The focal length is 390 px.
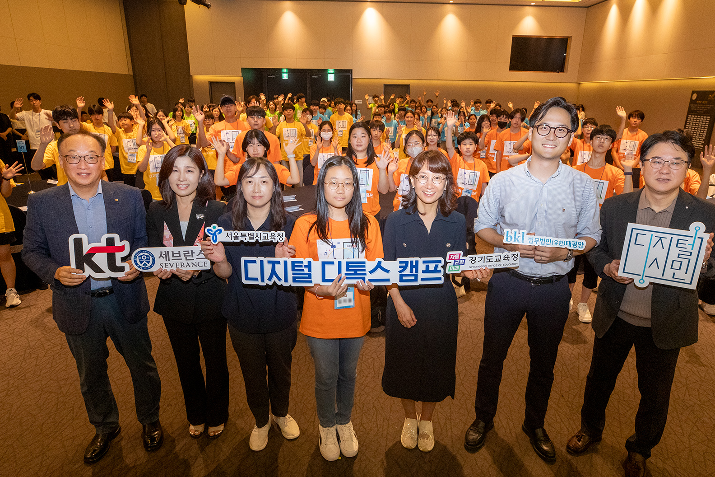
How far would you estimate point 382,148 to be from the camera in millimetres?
5684

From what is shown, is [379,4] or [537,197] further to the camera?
[379,4]

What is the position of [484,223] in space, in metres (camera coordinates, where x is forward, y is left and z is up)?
(2.24, -0.74, 0.09)

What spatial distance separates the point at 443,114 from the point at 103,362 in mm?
11709

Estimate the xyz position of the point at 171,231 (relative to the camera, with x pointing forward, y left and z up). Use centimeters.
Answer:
(217, 103, 4)

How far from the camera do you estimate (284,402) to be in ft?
8.06

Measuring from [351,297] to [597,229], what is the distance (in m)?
1.42

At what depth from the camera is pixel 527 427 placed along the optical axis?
2.48 m

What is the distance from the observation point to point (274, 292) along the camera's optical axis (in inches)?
83.6

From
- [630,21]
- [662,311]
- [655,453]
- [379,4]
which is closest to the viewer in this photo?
[662,311]

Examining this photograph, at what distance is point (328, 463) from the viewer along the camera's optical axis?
2371 mm

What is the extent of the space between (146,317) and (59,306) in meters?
0.42

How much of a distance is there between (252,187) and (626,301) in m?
2.11

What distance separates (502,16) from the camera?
14.4m

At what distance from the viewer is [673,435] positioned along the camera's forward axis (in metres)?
2.56

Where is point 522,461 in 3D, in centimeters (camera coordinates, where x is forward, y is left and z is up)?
(237, -101, -136)

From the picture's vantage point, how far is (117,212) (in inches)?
84.9

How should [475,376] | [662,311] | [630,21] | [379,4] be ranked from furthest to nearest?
[379,4]
[630,21]
[475,376]
[662,311]

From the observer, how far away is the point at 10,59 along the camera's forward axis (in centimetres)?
1011

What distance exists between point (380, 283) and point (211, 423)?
159 centimetres

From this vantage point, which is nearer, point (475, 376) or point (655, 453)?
point (655, 453)

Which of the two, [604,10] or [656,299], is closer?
[656,299]

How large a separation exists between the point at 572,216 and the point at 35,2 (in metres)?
14.6
